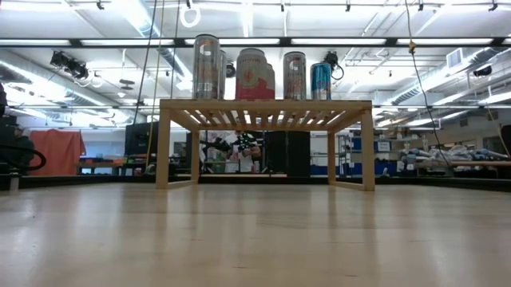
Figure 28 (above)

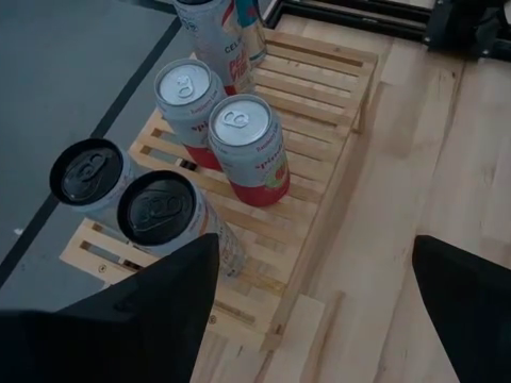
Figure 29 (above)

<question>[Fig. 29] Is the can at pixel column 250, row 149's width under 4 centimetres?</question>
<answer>no</answer>
